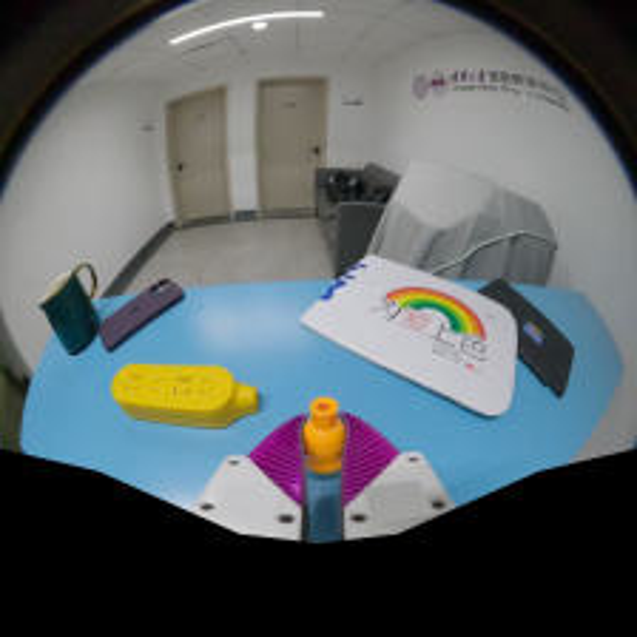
Check whether the distance from the camera to the surface at column 467, row 211 exceeds 30 centimeters. Answer yes or no. -> yes
Please tell me the depth of the surface at column 359, row 351 as seen from the camera. Give it in centimeters. Round it. -> about 29 centimeters
What distance is the surface at column 274, row 427 from the camera at? Give it in centimeters. Round it. -> about 22 centimeters
Is the surface at column 368, row 231 nearer to the camera than the surface at column 265, row 294, or the other way round? -> the surface at column 265, row 294
I'm trying to figure out how much farther back the surface at column 388, row 197 is than the surface at column 467, row 334. Any idea? Give it in centimeters. Round it. -> about 158 centimeters
